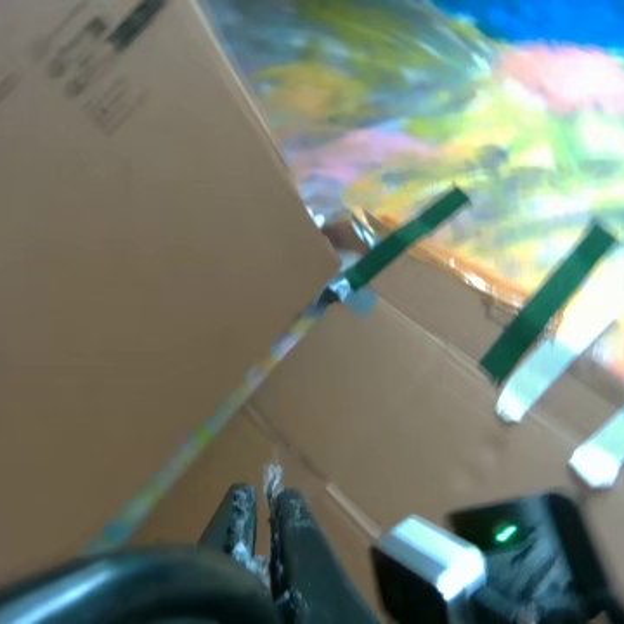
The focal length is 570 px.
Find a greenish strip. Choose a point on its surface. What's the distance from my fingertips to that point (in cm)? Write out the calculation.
Where the fingertips would meet: pixel (267, 512), depth ≈ 9.5 cm
Greenish strip: pixel (550, 300), depth ≈ 91.1 cm
Forward = object depth - fingertip depth = 91.1 - 9.5 = 81.6 cm
Right of the fingertips ≈ 45.1 cm
Down from the fingertips ≈ -5.4 cm
Straight-line distance = √(forward² + right² + down²) = √(81.6² + 45.1² + (-5.4)²) = 93.4 cm
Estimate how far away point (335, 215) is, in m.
1.12
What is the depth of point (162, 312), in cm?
75.2
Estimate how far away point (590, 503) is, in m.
0.79
